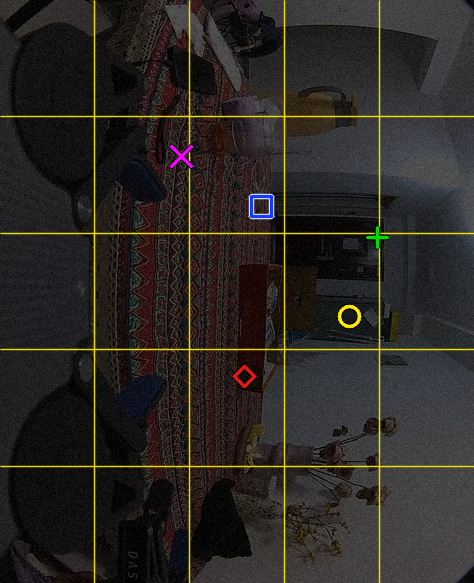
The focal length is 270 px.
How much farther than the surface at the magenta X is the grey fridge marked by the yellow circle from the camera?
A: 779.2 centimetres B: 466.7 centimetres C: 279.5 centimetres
C
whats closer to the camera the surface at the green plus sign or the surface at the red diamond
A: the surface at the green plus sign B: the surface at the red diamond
B
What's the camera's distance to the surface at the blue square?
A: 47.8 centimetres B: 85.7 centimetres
B
